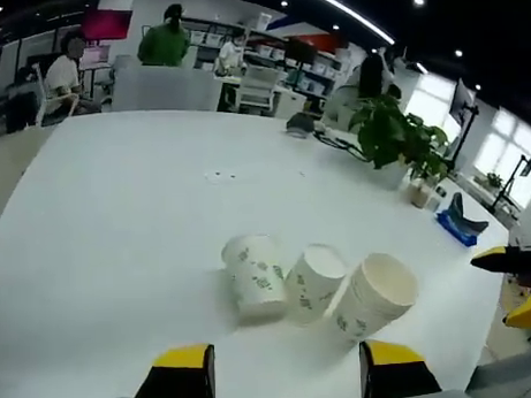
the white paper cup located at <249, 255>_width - 57 millimetres
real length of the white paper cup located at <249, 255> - 96 millimetres
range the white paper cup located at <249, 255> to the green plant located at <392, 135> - 635 millimetres
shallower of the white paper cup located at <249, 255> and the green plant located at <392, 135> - The white paper cup
